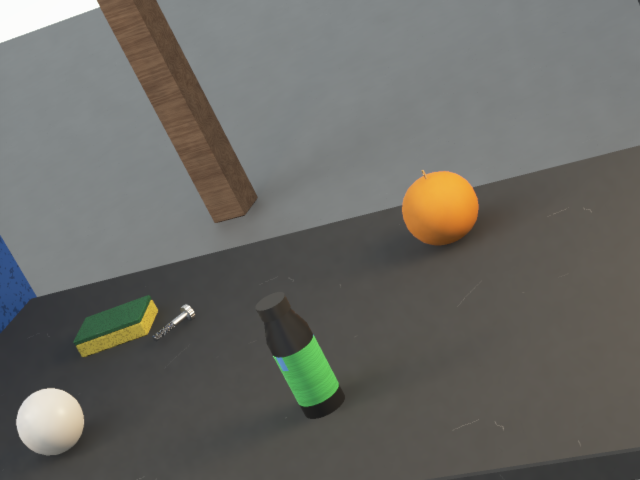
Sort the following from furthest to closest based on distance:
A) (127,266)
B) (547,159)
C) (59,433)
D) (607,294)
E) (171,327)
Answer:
(127,266)
(547,159)
(171,327)
(59,433)
(607,294)

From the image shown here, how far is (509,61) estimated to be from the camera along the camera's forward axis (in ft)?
13.362

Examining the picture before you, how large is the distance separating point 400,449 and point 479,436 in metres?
0.077

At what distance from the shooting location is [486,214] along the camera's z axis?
173.0cm

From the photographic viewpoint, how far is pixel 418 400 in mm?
1442

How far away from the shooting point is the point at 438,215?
5.453 feet

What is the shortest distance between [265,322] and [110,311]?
47.5 cm

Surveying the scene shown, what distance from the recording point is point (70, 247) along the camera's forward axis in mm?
4323

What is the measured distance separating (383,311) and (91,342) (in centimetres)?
40.8

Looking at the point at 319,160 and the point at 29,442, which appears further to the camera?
the point at 319,160

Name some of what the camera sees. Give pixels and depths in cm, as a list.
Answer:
- bottle [299,357]: 146.9 cm
- ball [50,421]: 163.7 cm

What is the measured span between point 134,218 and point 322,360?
9.393ft

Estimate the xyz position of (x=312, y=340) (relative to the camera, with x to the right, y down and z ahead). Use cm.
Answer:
(-0.7, 9.3, 147.7)

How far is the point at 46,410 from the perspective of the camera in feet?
5.379

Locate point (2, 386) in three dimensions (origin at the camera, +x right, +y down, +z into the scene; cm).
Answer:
(-38.1, 17.6, 191.3)

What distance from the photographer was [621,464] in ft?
4.073

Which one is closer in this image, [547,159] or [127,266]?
[547,159]

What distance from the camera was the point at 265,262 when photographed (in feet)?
6.195
